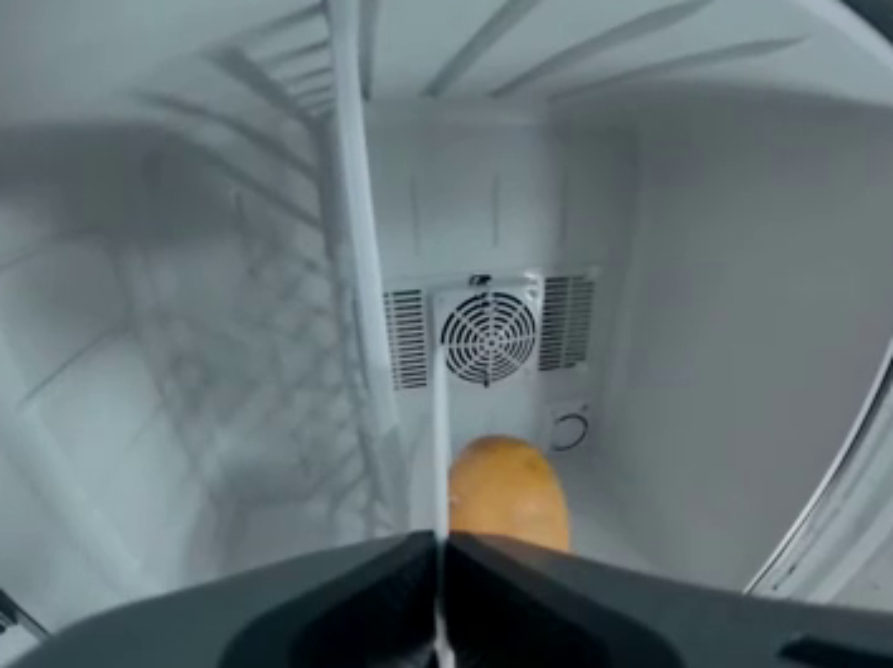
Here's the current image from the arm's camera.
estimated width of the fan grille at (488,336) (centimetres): 7.7
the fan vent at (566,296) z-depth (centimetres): 30.3
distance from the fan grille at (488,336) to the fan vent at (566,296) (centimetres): 7.4
